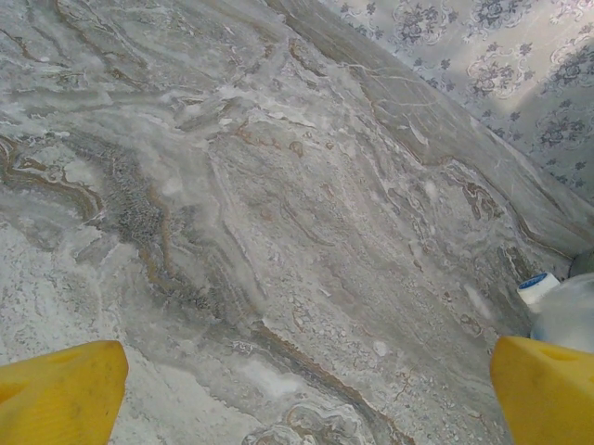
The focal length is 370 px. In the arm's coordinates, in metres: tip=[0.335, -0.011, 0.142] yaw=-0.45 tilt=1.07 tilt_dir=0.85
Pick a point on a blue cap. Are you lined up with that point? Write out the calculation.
Blue cap: at (534, 282)
Spot straight below the gripper: (202, 403)
Offset right in the image ≈ 0.244 m
Offset up in the image ≈ 0.095 m
Image right, in the arm's axes = (cos(yaw), sin(yaw)) = (cos(-0.45), sin(-0.45)) = (0.900, -0.435)
Image up, in the arm's axes = (-sin(yaw), cos(yaw)) = (0.435, 0.900)
Move = offset right · image right + offset up · image up = 0.244 · (0.900, -0.435) + 0.095 · (0.435, 0.900) = (0.261, -0.021) m
New position = tip + move = (0.335, -0.011) + (0.261, -0.021) = (0.596, -0.032) m
Length of the move = √(0.261² + (-0.021)²) = 0.262 m
Lined up (within 0.02 m)? 0.262 ≥ 0.02, so no
